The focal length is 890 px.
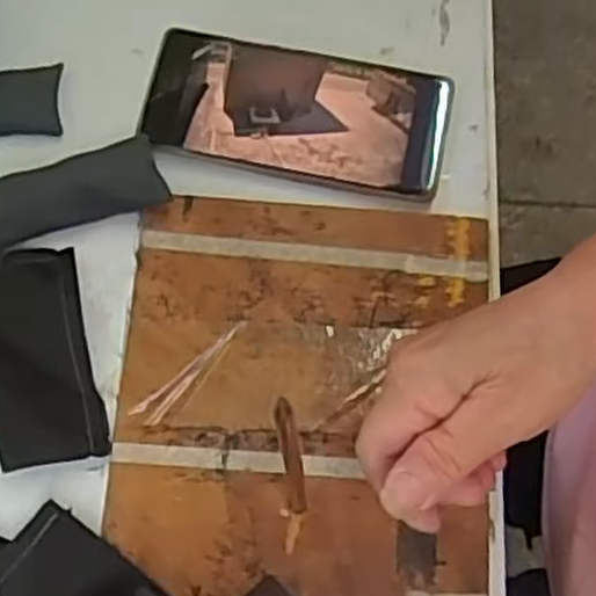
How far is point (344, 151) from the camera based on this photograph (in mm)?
472

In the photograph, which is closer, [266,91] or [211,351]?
[211,351]

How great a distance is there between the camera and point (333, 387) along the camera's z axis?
43.2 cm

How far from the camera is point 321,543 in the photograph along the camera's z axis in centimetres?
40.9

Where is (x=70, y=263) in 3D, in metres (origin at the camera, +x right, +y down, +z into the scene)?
(-0.117, -0.017, 0.459)

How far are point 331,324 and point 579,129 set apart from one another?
1.029m

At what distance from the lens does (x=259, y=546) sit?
407 millimetres

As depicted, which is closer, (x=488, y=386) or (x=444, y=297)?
(x=488, y=386)

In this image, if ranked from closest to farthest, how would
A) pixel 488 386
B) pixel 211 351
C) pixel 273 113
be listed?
1. pixel 488 386
2. pixel 211 351
3. pixel 273 113

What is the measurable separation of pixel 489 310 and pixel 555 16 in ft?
3.949

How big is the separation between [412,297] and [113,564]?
0.191m

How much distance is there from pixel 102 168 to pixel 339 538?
21.8cm

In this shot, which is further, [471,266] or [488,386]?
[471,266]

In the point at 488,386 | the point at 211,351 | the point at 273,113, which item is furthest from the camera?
the point at 273,113

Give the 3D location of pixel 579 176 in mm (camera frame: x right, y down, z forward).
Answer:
(415, -179, 1317)

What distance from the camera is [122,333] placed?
0.450 metres

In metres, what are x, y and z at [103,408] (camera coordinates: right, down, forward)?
(-0.095, 0.054, 0.436)

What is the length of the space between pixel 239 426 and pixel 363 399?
6.1 centimetres

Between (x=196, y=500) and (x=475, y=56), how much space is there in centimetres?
29.0

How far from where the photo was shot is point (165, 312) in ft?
1.453

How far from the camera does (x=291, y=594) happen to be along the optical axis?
40.1cm

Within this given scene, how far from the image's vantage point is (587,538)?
1.307ft

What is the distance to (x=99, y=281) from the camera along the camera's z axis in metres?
0.460
